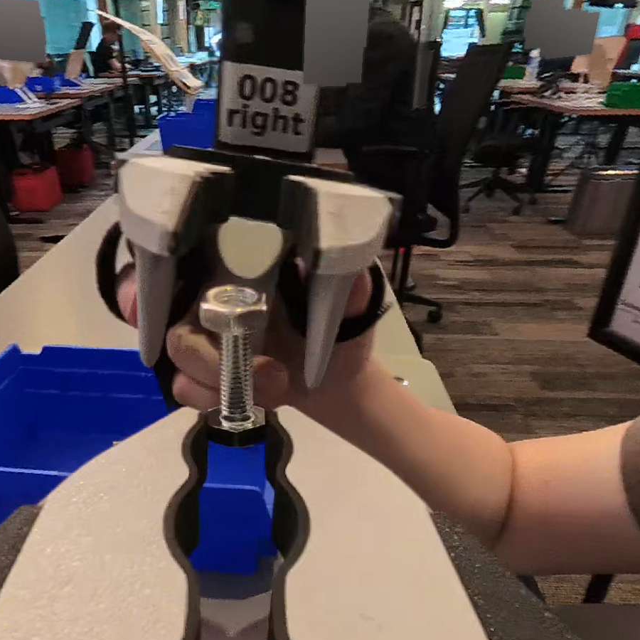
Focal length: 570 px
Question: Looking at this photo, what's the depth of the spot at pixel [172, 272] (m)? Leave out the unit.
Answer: 0.181

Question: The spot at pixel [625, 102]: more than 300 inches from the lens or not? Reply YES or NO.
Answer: NO.

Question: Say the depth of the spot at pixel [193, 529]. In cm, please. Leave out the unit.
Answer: 9.9

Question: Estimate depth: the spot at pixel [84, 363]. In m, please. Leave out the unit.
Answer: 0.571

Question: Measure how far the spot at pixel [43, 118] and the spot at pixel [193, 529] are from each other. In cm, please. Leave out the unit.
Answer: 487.3

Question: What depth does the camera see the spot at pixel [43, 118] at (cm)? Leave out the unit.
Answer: 431.0

